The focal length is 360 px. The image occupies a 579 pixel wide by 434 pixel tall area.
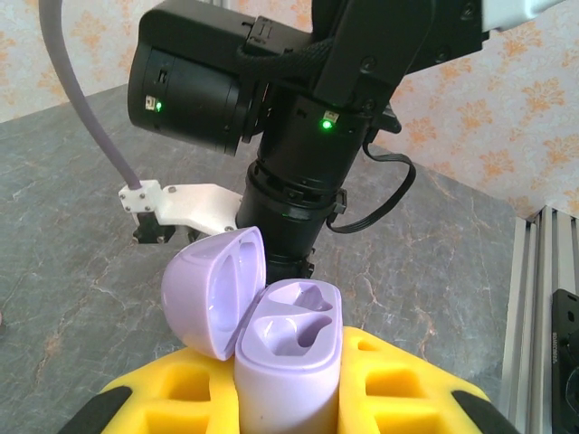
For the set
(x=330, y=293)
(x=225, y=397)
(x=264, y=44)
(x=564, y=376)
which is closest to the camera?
(x=225, y=397)

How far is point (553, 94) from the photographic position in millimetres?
529

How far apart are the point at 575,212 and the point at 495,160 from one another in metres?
0.15

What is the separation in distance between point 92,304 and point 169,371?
0.31 m

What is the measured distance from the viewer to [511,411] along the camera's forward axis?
331mm

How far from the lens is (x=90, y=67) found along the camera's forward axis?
1.915 ft

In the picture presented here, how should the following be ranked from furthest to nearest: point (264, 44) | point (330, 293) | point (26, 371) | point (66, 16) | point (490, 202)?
point (490, 202) → point (66, 16) → point (26, 371) → point (264, 44) → point (330, 293)

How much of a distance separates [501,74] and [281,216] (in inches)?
20.77

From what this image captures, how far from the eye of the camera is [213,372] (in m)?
0.07

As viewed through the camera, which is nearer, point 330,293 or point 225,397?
point 225,397

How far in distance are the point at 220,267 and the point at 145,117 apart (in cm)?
14.1

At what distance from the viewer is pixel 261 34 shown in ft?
0.57

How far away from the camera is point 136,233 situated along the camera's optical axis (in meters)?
0.24

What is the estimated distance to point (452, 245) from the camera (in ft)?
1.60

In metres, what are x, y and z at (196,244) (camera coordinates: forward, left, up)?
(0.076, 0.019, -0.006)

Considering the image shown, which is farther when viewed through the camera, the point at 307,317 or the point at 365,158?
the point at 365,158

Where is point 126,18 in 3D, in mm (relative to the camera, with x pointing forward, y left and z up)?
(598, 270, 339)

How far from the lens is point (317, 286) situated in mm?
95

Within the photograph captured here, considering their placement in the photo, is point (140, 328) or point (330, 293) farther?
point (140, 328)

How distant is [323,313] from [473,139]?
0.65 m

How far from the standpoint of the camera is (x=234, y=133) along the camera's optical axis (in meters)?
0.18

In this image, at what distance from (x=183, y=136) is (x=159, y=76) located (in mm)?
33

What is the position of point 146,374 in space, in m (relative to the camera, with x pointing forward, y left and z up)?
(0.066, 0.026, -0.030)
